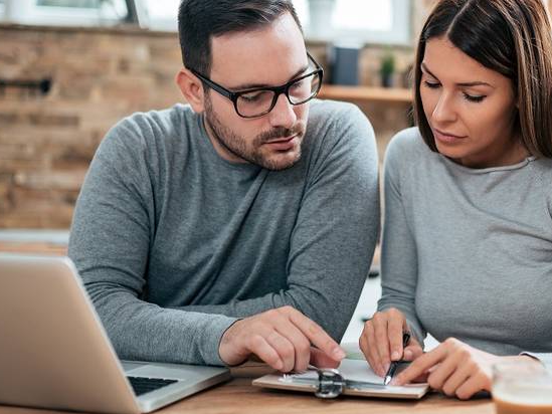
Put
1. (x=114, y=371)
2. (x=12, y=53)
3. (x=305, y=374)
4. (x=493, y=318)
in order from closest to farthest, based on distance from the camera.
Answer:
(x=114, y=371)
(x=305, y=374)
(x=493, y=318)
(x=12, y=53)

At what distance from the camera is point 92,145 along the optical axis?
3.41 m

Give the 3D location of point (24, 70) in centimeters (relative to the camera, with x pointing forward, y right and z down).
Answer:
(340, -98, -53)

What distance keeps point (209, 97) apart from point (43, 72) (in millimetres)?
2053

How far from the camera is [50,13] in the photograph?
3534mm

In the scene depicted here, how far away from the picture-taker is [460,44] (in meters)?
1.32

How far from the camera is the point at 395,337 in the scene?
3.61 feet

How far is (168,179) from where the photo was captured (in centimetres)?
151

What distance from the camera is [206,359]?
1.15m

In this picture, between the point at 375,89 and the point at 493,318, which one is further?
the point at 375,89

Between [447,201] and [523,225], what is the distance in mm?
150

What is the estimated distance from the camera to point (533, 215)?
1.35 metres

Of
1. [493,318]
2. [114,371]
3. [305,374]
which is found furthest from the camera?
[493,318]

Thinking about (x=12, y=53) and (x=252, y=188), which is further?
(x=12, y=53)

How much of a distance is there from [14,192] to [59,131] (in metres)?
0.29

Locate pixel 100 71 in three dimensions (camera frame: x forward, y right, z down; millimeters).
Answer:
(3432, -694, -537)

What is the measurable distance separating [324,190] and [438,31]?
1.10ft

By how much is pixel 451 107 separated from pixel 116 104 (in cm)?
230

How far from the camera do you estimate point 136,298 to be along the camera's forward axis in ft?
4.40

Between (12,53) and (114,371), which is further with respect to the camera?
(12,53)

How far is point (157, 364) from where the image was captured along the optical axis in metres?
1.20

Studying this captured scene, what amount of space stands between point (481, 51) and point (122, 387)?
0.77 metres

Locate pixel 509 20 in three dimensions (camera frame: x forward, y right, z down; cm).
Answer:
(132, 37, -30)
